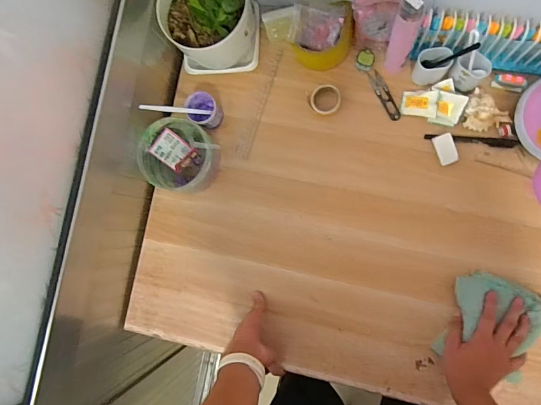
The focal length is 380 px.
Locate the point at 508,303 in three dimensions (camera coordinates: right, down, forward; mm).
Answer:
(365, 155, 552)

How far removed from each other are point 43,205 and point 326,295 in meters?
0.42

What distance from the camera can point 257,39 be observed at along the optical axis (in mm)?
654

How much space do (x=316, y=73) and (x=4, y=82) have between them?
1.410ft

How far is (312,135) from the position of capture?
2.076ft

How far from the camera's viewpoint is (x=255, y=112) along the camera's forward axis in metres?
0.66

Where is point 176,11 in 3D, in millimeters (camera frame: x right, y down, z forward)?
(-147, -302, 612)

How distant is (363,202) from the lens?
61.6 centimetres

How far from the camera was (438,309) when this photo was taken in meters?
0.60

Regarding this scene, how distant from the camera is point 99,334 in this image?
617 mm

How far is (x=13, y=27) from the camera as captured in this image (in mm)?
392

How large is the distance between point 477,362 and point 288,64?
552 millimetres

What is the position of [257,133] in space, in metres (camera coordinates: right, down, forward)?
(-0.022, -0.120, 0.659)

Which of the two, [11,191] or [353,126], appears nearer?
[11,191]

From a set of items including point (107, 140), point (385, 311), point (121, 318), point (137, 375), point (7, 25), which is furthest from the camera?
point (137, 375)

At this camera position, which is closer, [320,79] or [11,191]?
[11,191]

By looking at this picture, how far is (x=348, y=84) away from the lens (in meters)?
0.63

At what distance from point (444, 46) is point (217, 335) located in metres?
0.60

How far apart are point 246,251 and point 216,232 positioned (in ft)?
0.20

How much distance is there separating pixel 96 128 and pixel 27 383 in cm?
33.1

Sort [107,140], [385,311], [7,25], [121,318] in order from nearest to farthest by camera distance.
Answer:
1. [7,25]
2. [107,140]
3. [385,311]
4. [121,318]

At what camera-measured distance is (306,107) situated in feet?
2.09

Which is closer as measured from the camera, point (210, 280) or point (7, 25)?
point (7, 25)
